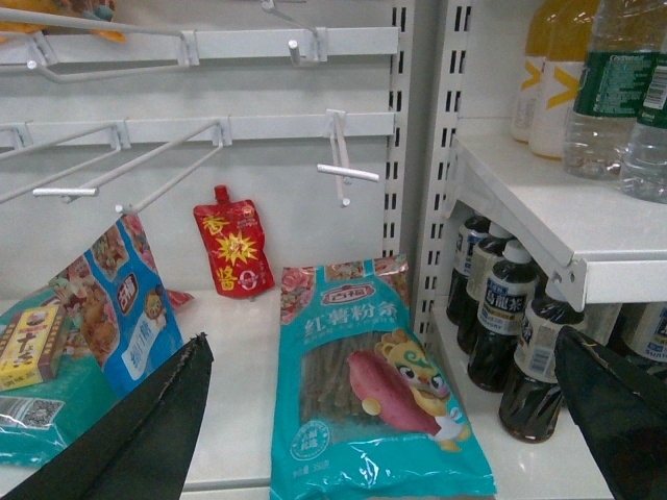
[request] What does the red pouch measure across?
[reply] Around 0.091m
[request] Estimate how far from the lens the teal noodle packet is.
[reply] Around 0.441m
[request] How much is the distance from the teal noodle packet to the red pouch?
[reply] Around 0.313m
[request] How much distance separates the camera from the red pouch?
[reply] Around 0.638m
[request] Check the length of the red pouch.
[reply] Around 0.180m
